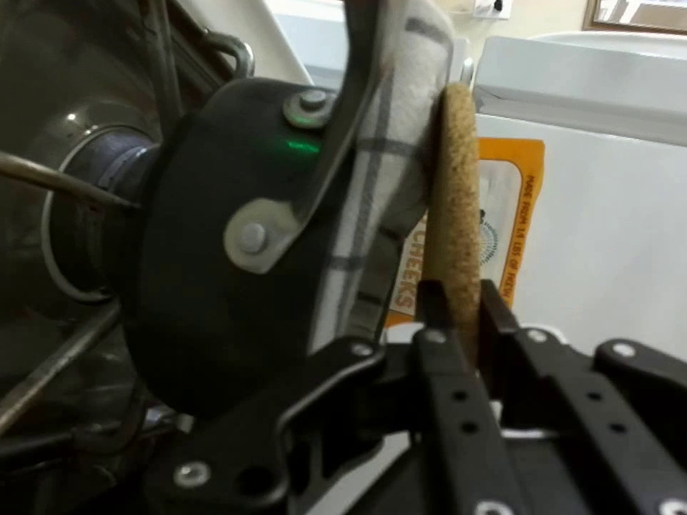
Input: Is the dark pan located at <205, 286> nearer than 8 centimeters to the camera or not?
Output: No
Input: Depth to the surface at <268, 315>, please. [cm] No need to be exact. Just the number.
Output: 18
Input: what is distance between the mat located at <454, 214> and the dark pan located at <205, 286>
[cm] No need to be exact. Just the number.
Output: 9
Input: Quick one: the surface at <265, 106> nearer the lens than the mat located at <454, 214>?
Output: No
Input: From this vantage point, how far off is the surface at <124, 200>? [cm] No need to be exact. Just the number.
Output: 21
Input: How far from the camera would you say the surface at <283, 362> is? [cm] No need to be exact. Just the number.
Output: 18
